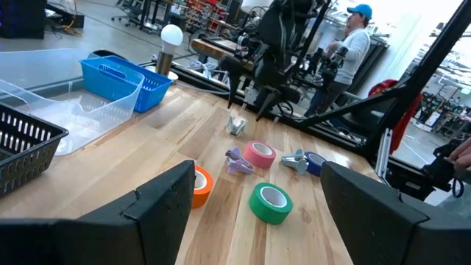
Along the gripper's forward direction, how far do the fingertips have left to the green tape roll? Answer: 19.1 centimetres along the approach axis.
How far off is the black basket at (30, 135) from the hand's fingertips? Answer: Around 29.0 centimetres to the black basket at (30, 135).
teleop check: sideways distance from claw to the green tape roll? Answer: Close to 3.7 centimetres right.
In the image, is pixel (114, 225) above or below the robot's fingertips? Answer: In the image, pixel (114, 225) is below the robot's fingertips.
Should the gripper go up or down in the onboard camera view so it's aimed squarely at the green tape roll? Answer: Go down to aim at the green tape roll.
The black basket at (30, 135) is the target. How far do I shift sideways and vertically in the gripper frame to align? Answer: Go 24.4 centimetres left and 3.6 centimetres down.
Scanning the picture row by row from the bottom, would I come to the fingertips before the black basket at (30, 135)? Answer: Yes.
